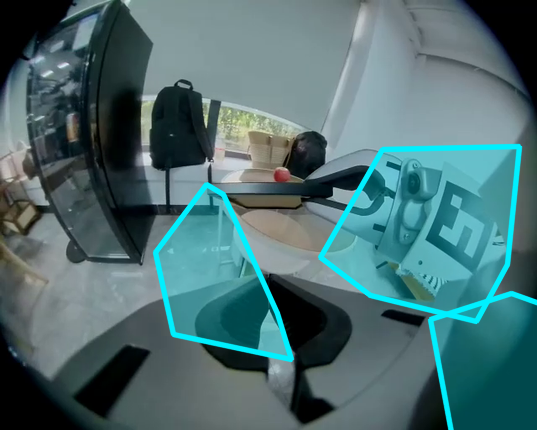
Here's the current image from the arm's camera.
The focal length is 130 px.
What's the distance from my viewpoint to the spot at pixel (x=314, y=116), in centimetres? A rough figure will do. 97 cm
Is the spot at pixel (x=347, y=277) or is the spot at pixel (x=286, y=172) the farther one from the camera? the spot at pixel (x=347, y=277)
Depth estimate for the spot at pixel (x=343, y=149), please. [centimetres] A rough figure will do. 101 cm
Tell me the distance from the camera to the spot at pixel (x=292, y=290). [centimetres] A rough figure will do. 8 cm
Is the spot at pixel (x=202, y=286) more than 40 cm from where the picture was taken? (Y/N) Y
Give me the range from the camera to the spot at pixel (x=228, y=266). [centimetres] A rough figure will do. 69 cm
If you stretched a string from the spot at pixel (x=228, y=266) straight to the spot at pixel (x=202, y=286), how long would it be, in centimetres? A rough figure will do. 18 cm
